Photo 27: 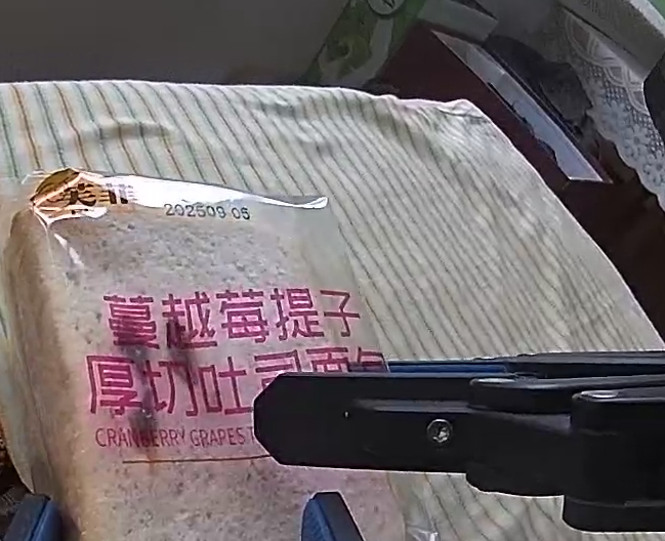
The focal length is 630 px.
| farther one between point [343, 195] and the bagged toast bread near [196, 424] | point [343, 195] |
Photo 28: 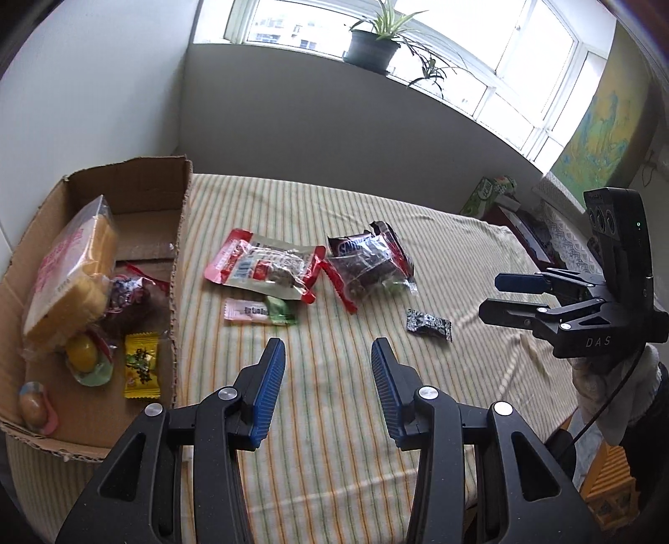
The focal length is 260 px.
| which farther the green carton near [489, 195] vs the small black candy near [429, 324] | the green carton |
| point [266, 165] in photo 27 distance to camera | 27.2 centimeters |
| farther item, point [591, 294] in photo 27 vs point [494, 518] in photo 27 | point [591, 294] in photo 27 |
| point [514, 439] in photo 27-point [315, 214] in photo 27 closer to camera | point [514, 439] in photo 27 |
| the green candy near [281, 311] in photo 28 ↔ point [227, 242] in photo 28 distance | 9.4 centimeters |
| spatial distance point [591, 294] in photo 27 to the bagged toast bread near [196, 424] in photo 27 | 30.0 centimeters |
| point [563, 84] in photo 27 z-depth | 108.5 centimeters |
